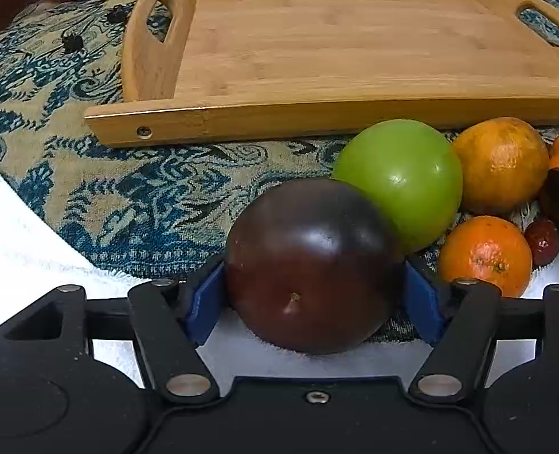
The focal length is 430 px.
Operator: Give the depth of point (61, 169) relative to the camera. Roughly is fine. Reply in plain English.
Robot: The scene depth at point (61, 169) is 8 in.
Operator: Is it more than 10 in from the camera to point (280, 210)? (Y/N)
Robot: N
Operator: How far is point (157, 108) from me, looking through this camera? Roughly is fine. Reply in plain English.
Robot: Relative to the camera, point (157, 108) sits at a depth of 8 in.
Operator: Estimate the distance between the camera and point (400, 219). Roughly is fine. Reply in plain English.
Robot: The distance from the camera to point (400, 219) comes out to 6 in.
